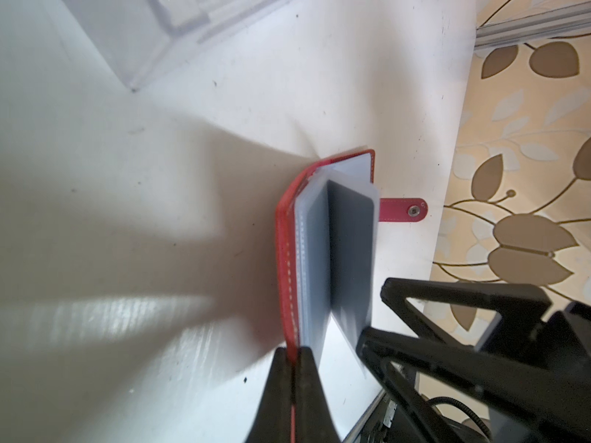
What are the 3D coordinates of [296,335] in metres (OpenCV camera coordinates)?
(0.000, 0.041, 0.095)

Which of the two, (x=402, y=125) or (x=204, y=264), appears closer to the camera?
(x=204, y=264)

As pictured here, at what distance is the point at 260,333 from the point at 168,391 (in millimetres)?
48

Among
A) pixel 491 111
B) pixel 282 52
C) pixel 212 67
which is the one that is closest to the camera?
pixel 212 67

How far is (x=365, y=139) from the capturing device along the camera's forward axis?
7.47 inches

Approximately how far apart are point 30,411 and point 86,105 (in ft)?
0.247

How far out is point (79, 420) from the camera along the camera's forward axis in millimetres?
73

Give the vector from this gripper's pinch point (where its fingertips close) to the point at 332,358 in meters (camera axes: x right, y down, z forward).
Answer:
(0.033, 0.060, 0.117)

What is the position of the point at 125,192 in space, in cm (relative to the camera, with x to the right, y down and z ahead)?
(-4.9, -0.8, 7.1)

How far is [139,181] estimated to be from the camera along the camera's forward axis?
0.073m

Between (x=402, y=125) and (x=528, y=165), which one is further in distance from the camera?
(x=528, y=165)

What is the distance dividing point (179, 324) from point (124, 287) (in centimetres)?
2.6

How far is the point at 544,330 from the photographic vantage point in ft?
0.447

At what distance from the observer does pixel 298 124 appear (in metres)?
0.123

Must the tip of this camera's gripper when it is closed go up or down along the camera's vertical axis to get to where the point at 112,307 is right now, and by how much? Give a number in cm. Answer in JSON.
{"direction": "up", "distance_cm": 2.6}

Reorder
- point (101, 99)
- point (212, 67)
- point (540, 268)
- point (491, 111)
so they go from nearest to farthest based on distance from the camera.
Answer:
point (101, 99)
point (212, 67)
point (540, 268)
point (491, 111)

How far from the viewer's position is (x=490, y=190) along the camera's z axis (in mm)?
601

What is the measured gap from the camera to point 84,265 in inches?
2.65

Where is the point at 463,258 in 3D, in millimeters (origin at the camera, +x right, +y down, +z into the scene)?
(419, 88, 622)

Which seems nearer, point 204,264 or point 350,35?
point 204,264

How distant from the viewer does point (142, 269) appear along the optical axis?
0.260ft

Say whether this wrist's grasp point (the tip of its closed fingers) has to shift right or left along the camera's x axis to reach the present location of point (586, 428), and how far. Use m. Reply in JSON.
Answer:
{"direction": "right", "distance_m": 0.097}

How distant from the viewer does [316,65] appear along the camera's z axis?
12.7cm

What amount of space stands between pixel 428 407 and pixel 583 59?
79.6 centimetres

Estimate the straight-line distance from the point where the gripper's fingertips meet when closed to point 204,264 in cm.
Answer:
4.9

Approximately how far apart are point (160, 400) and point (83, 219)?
0.227ft

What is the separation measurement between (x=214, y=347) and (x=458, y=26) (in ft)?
1.830
